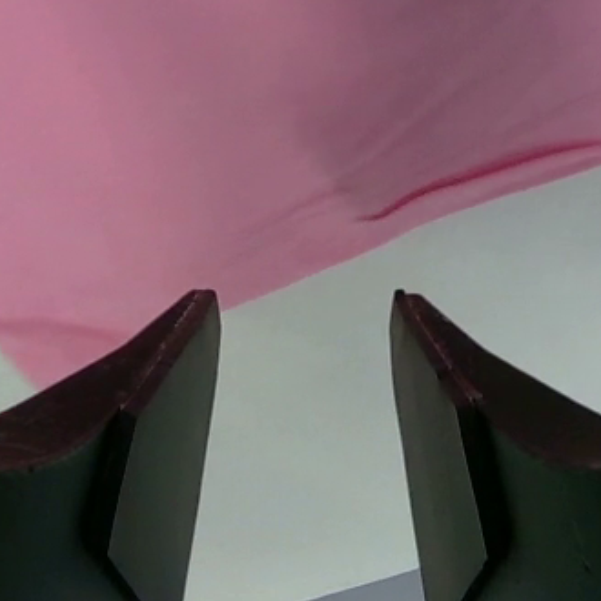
Question: If the hand keeps moving straight where it points, how far until the fingertips are level with the pink cloth at [122, 39]?
[A] 37 mm
[B] 64 mm
[C] 109 mm
Answer: B

